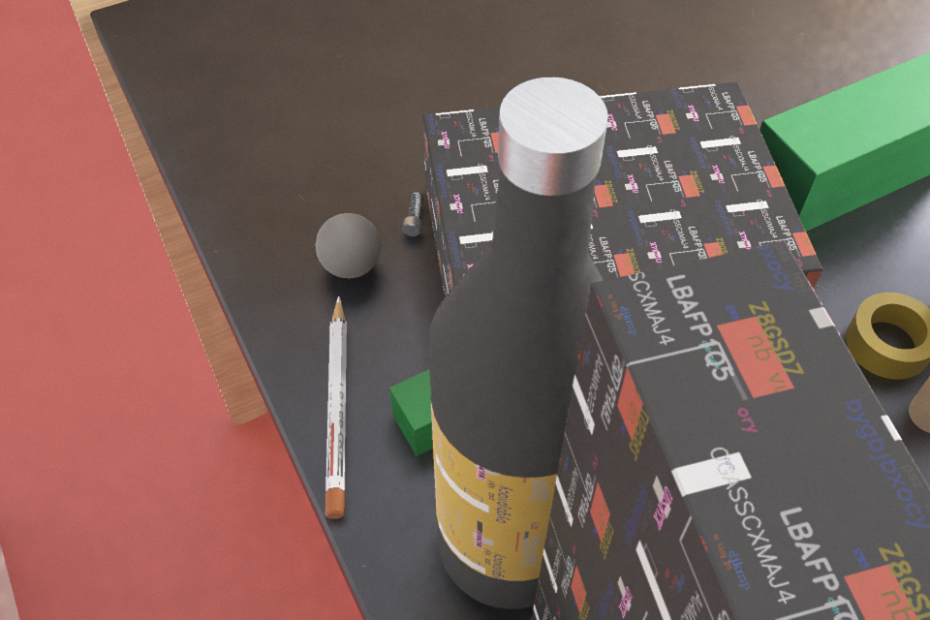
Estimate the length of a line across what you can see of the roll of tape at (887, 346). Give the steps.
Physical span ≈ 5.2 cm
Opposite edges: (887, 293), (887, 378)
Span in pixels = 378 - 293 = 85 px
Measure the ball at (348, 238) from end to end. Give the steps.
Physical span ≈ 3.8 cm
Opposite edges: (348, 213), (348, 277)
Span in pixels = 277 - 213 = 64 px
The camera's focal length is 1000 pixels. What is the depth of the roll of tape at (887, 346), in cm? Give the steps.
Depth = focal length × physical span / span in pixels = 1000 × 5.2 / 85 = 61.2 cm
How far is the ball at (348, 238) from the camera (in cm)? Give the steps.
Depth = focal length × physical span / span in pixels = 1000 × 3.8 / 64 = 59.4 cm
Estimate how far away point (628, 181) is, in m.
0.58
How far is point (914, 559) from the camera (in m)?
0.22
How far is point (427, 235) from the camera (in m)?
0.64
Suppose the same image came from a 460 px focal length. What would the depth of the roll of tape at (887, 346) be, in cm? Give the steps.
Depth = focal length × physical span / span in pixels = 460 × 5.2 / 85 = 28.1 cm
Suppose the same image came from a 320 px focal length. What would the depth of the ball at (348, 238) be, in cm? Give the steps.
Depth = focal length × physical span / span in pixels = 320 × 3.8 / 64 = 19.0 cm
